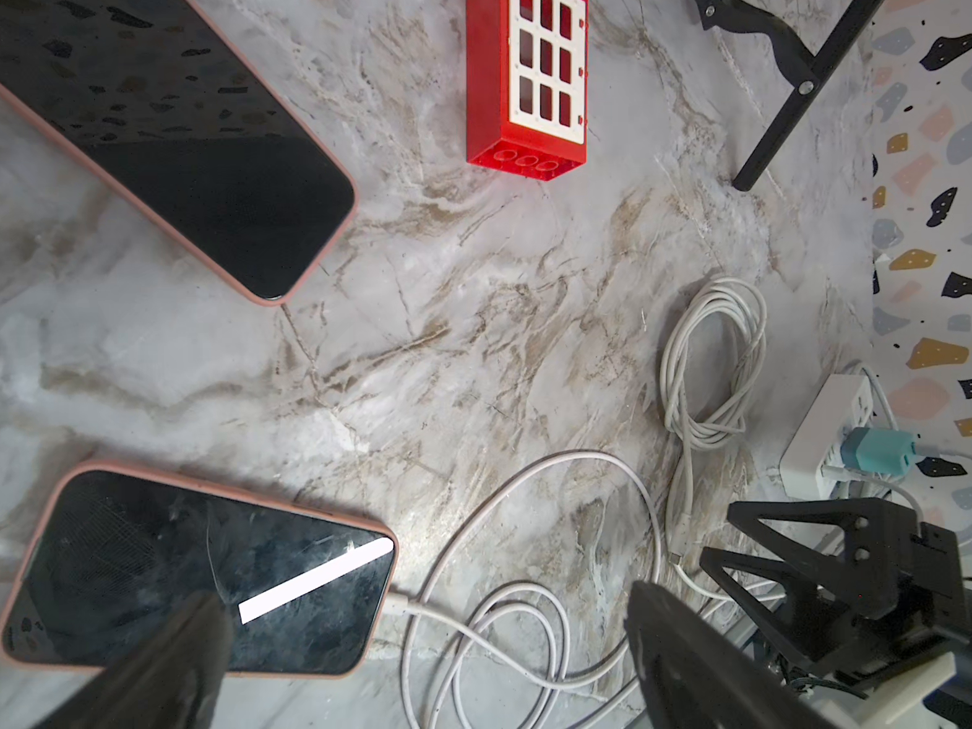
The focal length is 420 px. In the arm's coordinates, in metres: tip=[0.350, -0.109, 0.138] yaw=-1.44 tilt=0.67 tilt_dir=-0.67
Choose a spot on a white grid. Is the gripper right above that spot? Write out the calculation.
White grid: at (540, 80)
Going straight down, the gripper lands at: (301, 476)
Gap right in the picture ≈ 0.119 m
Gap up in the picture ≈ 0.194 m
Picture right, in the arm's axes = (cos(yaw), sin(yaw)) = (cos(-1.44), sin(-1.44)) = (0.130, -0.991)
Picture up, in the arm's axes = (-sin(yaw), cos(yaw)) = (0.991, 0.130)
Move = gap right * picture right + gap up * picture up = 0.119 * (0.130, -0.991) + 0.194 * (0.991, 0.130) = (0.208, -0.093) m
Goal = tip + move = (0.350, -0.109) + (0.208, -0.093) = (0.558, -0.202) m
Distance to move = sqrt(0.208^2 + (-0.093)^2) = 0.228 m
Lined up (within 0.02 m)? 0.228 >= 0.02, so no
